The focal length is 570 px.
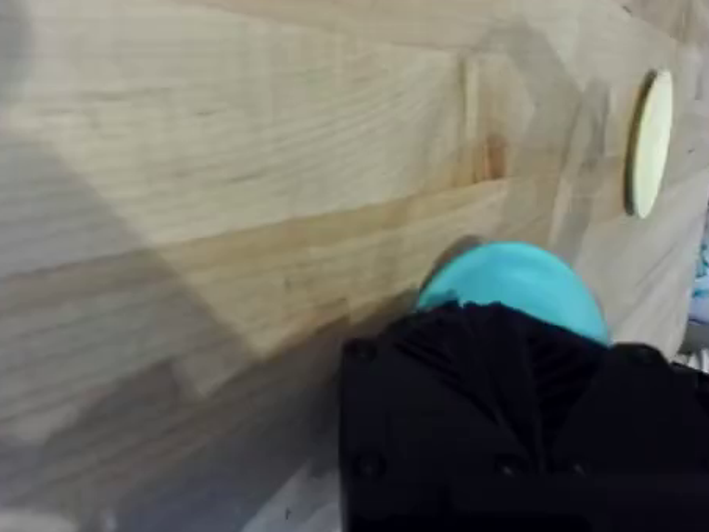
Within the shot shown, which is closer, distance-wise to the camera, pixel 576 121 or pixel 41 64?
pixel 41 64

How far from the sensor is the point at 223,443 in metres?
0.135

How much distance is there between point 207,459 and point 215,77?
0.085 meters

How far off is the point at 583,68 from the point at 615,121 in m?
0.095

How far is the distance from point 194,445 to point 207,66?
8.2 centimetres

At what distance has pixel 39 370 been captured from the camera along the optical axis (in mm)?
95

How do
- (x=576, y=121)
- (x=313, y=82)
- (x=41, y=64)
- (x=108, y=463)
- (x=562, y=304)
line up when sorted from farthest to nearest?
(x=576, y=121)
(x=562, y=304)
(x=313, y=82)
(x=108, y=463)
(x=41, y=64)

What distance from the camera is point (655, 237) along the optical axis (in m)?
0.598

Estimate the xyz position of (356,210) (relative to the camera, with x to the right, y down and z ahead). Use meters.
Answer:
(0.000, -0.016, 0.163)

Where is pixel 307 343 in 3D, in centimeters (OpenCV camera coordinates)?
(-1.3, 2.1, 15.5)

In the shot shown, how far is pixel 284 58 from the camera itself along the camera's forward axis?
0.131 m

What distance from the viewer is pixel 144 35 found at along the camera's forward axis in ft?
0.333

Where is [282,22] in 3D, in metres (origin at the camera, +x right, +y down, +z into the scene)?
(-0.016, -0.055, 0.129)

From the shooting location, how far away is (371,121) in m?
0.163

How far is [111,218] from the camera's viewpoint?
0.102 m

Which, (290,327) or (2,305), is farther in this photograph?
(290,327)

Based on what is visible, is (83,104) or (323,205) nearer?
(83,104)

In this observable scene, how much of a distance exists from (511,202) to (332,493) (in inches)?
5.90

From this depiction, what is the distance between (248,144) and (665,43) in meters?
0.470

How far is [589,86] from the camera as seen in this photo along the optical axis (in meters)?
0.327

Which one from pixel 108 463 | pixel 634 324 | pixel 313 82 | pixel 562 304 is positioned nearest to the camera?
pixel 108 463

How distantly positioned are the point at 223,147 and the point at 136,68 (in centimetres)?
2.4

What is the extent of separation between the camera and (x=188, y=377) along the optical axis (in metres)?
0.123
